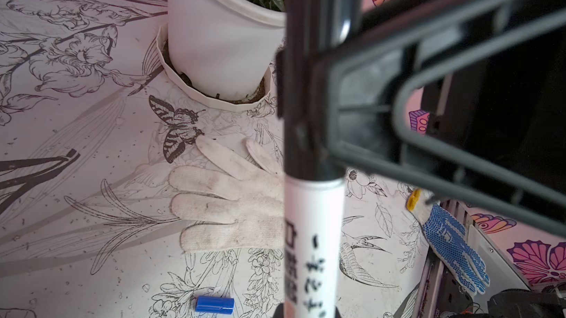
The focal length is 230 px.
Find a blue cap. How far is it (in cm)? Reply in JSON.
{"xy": [209, 304], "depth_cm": 22.1}
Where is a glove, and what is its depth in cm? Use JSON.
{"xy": [236, 200], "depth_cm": 28.2}
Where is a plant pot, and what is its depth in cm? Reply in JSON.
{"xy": [225, 33], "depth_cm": 25.2}
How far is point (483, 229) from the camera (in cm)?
56.8
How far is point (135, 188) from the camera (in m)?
0.240
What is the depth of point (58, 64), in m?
0.251
